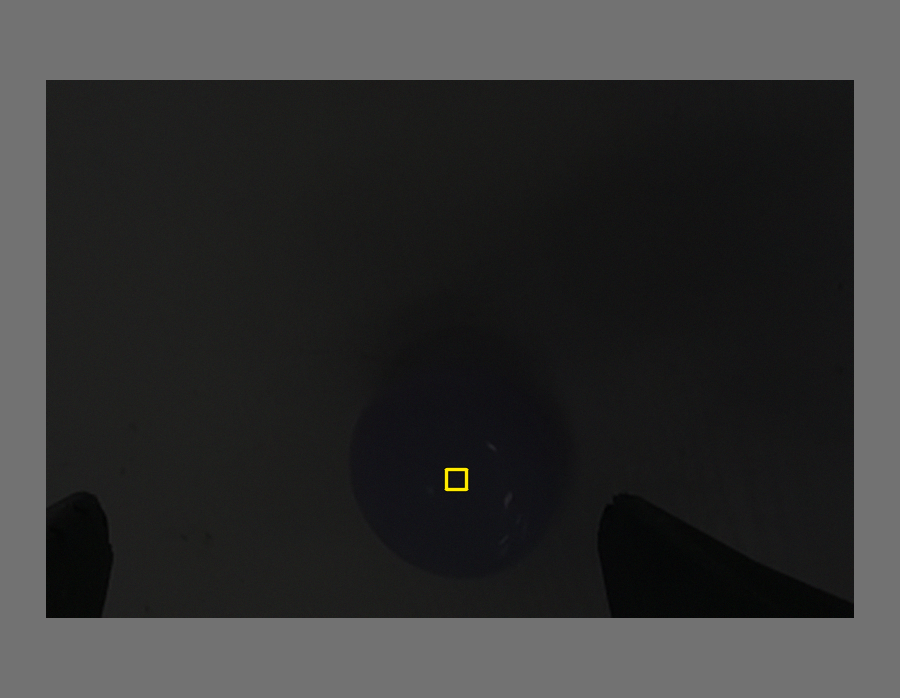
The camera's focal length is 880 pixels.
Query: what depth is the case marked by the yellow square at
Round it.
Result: It's 19 cm away.
